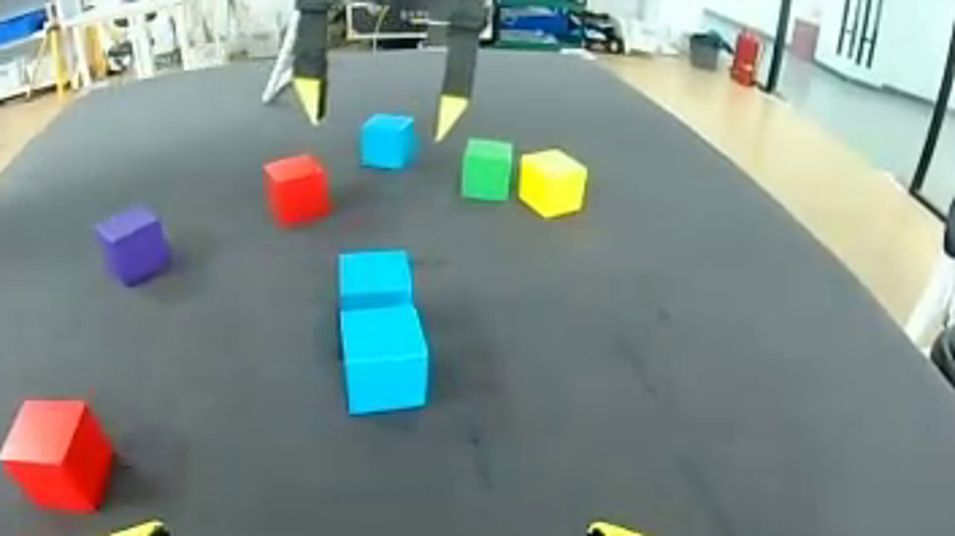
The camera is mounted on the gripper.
<question>A time-of-flight sensor at the camera times light round trips. Which gives the shorter round trip: the green cube at pixel (x=485, y=169) or the light-blue cube at pixel (x=385, y=345)?</question>
<answer>the light-blue cube</answer>
<question>Which wording, farther from or closer to, turns 'the green cube at pixel (x=485, y=169) is ___ the lens than the light-blue cube at pixel (x=385, y=345)' into an incorrect statement?</question>
<answer>closer to</answer>
<question>To find the yellow cube at pixel (x=553, y=177) in the image after spotting the red cube at pixel (x=60, y=448), should I look right or left?</question>
<answer>right</answer>
<question>Would moving the gripper leftward in the image take it from the light-blue cube at pixel (x=385, y=345) toward the red cube at pixel (x=60, y=448)?</question>
<answer>yes</answer>
<question>If the arm must stay on the far side of the light-blue cube at pixel (x=385, y=345) from the yellow cube at pixel (x=553, y=177), which side of the light-blue cube at pixel (x=385, y=345) should it be on, left or right?</question>
<answer>left</answer>
